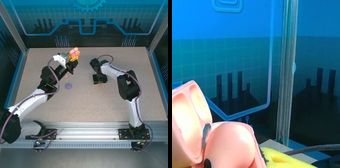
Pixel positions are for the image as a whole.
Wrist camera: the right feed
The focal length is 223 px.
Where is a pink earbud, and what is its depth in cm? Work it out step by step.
Location: (234, 143)
Edges: (204, 150), (255, 150)
Apparent size = 255 - 204 = 51 px
Physical size ≈ 1.5 cm
Depth = focal length * physical size / apparent size = 223 * 1.5 / 51 = 6.6 cm
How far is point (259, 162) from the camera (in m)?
0.065
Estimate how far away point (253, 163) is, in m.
0.066
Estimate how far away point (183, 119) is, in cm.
7.1
